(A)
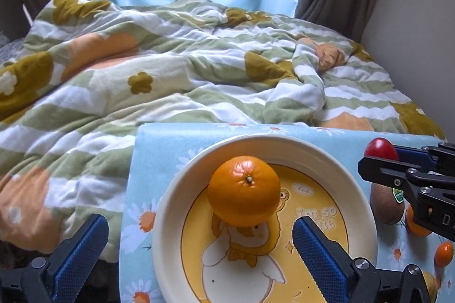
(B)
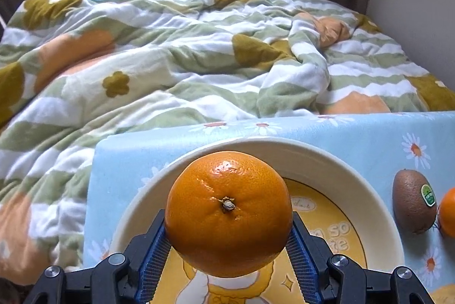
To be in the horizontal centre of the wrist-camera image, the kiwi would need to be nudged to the left.
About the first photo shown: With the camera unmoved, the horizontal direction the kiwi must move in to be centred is left.
